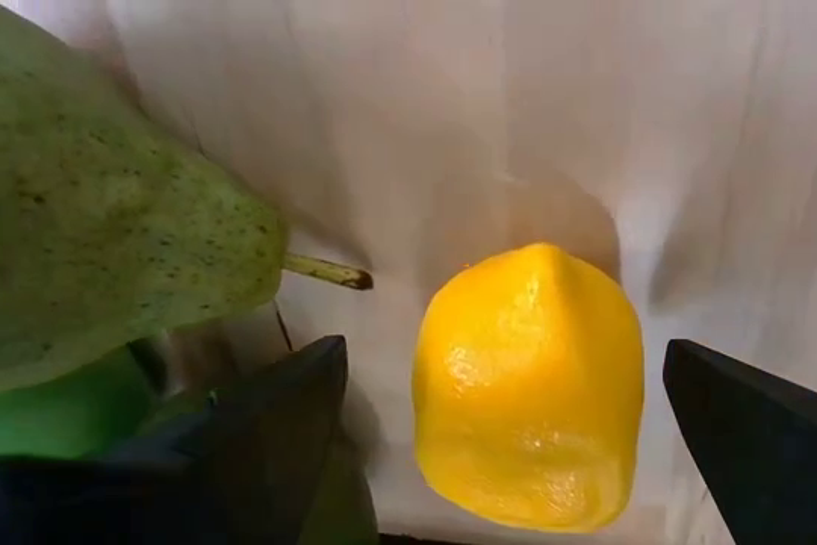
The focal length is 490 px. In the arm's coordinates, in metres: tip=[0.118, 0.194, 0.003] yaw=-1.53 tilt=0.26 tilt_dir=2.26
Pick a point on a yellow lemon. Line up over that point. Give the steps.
Yellow lemon: pixel (531, 385)
Spot straight below the gripper: (517, 361)
Offset right in the image: about 0.004 m
Offset up in the image: about 0.008 m (as if seen from straight overhead; perspective puts the point's pixel below the landing spot)
Image right, in the arm's axes = (cos(yaw), sin(yaw)) = (cos(-1.53), sin(-1.53)) = (0.041, -0.999)
Image up, in the arm's axes = (-sin(yaw), cos(yaw)) = (0.999, 0.041)
Move = offset right * image right + offset up * image up = 0.004 * (0.041, -0.999) + 0.008 * (0.999, 0.041) = (0.008, -0.004) m
Goal = tip + move = (0.118, 0.194) + (0.008, -0.004) = (0.126, 0.190) m
Distance to move = sqrt(0.008^2 + (-0.004)^2) = 0.009 m
Lined up already (within 0.02 m)? 0.009 < 0.02, so yes
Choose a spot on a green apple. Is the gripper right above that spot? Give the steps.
Green apple: pixel (53, 417)
Spot straight below the gripper: (517, 361)
Offset right in the image: about -0.093 m
Offset up in the image: about -0.004 m
Image right, in the arm's axes = (cos(yaw), sin(yaw)) = (cos(-1.53), sin(-1.53)) = (0.041, -0.999)
Image up, in the arm's axes = (-sin(yaw), cos(yaw)) = (0.999, 0.041)
Move = offset right * image right + offset up * image up = -0.093 * (0.041, -0.999) + (-0.004) * (0.999, 0.041) = (-0.008, 0.093) m
Goal = tip + move = (0.118, 0.194) + (-0.008, 0.093) = (0.110, 0.287) m
Distance to move = sqrt((-0.008)^2 + 0.093^2) = 0.093 m
Lined up (within 0.02 m)? 0.093 >= 0.02, so no
